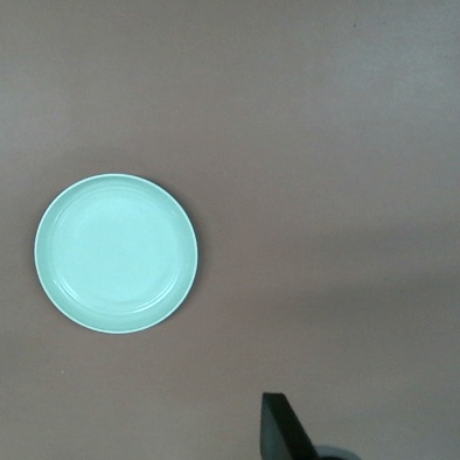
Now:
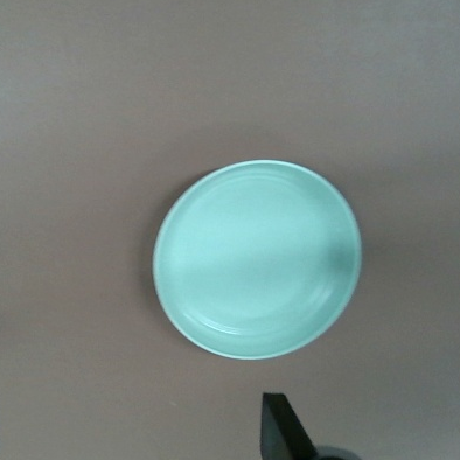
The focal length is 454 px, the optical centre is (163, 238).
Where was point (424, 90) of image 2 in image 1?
[245, 122]
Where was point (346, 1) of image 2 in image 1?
[177, 56]
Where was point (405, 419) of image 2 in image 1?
[257, 395]
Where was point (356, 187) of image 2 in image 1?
[197, 197]
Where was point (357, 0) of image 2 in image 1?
[186, 55]
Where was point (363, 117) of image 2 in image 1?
[198, 142]
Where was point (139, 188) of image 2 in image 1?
[27, 196]
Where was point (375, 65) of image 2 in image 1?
[204, 103]
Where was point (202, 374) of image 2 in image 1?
[83, 347]
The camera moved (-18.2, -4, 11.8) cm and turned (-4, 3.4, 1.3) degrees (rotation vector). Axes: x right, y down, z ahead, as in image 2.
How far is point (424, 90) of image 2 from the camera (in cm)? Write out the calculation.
Match in image 1: (245, 122)
Lens distortion: small
Corrected for the turn = (245, 122) rotated by (4, -3.4, -1.3) degrees = (216, 87)
Parallax in x = 216 - 424 = -208 px
Pixels from centre = 216 - 163 = 53 px
Depth = (focal length * move right - pixels from centre * move ahead) / parallax = (454 * (-18.2) - 53 * 11.8) / (-208) = (-8262.8 - 625.4) / (-208) = -8888.2 / (-208) = 42.7 cm
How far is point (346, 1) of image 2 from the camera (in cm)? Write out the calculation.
Match in image 1: (177, 56)
Lens distortion: small
Corrected for the turn = (177, 56) rotated by (4, -3.4, -1.3) degrees = (145, 18)
Parallax in x = 145 - 346 = -201 px
Pixels from centre = 145 - 163 = -18 px
Depth = (focal length * move right - pixels from centre * move ahead) / parallax = (454 * (-18.2) - (-18) * 11.8) / (-201) = (-8262.8 - (-212.4)) / (-201) = -8050.4 / (-201) = 40.1 cm
